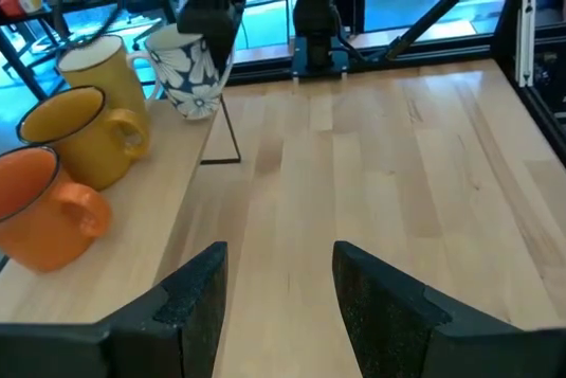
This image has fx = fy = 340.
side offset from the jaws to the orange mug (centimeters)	left by 20.8
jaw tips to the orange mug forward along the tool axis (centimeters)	19.5
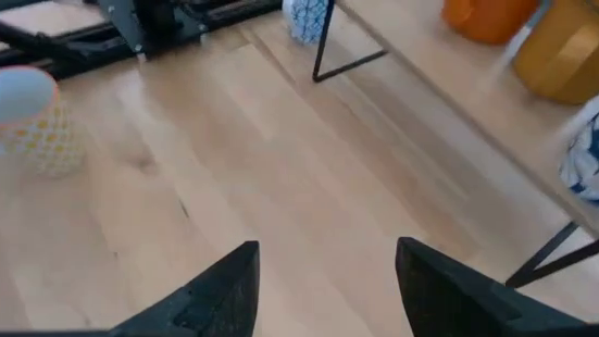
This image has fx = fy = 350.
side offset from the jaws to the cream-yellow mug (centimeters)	left by 30.8
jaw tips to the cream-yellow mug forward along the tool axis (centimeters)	26.8
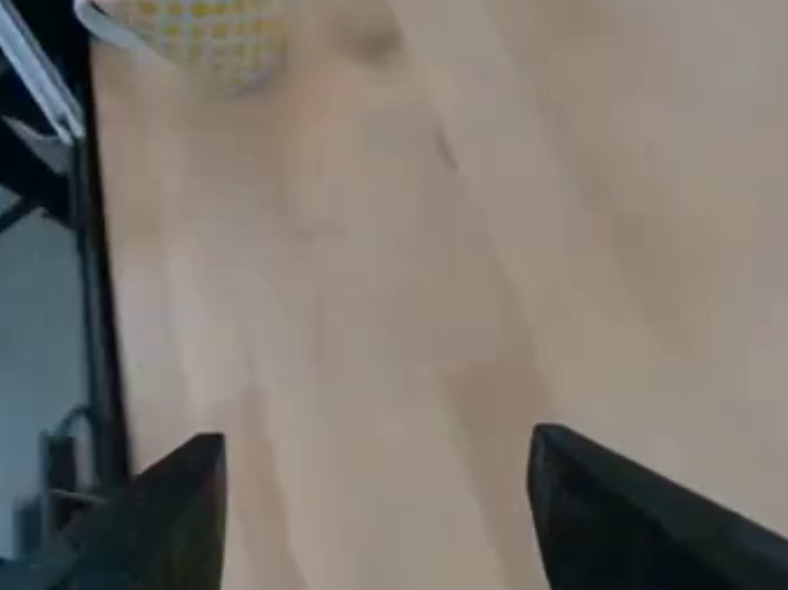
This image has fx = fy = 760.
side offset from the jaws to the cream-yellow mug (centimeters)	left by 8.9
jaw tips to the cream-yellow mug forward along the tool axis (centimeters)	36.2
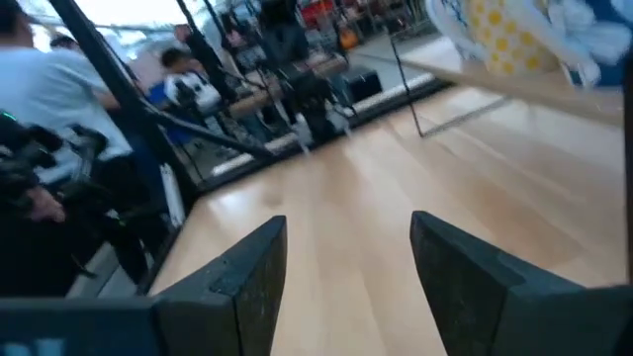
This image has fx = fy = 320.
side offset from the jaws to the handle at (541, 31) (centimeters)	right by 12.8
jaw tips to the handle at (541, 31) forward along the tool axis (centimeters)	12.1
